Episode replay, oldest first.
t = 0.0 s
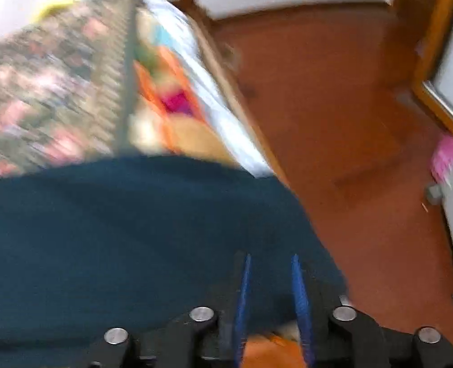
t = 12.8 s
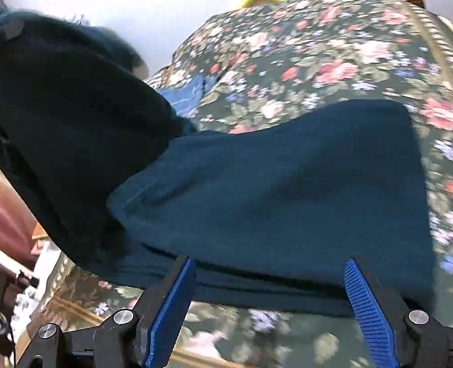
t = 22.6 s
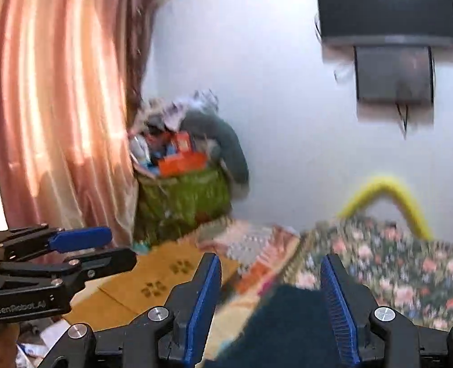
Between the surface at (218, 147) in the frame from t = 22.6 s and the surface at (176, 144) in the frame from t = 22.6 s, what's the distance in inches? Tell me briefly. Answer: Looks like 10.1 in.
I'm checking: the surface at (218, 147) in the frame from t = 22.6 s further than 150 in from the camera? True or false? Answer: False
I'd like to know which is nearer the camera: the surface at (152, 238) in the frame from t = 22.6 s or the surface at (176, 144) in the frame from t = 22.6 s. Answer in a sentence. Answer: I'd say the surface at (176, 144) in the frame from t = 22.6 s.
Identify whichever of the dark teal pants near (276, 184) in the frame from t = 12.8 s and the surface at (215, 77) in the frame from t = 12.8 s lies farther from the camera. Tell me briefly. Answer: the surface at (215, 77) in the frame from t = 12.8 s
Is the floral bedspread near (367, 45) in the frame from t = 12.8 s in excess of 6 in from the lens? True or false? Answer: True
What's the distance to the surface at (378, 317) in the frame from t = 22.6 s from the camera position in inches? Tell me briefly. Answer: Somewhere near 2.6 in.
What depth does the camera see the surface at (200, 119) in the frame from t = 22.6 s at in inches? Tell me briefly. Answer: 66.2 in from the camera.
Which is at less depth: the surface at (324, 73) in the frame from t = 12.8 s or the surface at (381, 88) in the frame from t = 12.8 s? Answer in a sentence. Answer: The surface at (381, 88) in the frame from t = 12.8 s sits closer.
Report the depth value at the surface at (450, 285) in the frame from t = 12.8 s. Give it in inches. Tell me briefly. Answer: 5.1 in, roughly.
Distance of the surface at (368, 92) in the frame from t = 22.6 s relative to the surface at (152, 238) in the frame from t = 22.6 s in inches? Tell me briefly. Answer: Best guess: 66.5 in.
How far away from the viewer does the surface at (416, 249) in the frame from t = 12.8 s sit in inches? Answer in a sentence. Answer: The camera is 5.9 in from the surface at (416, 249) in the frame from t = 12.8 s.
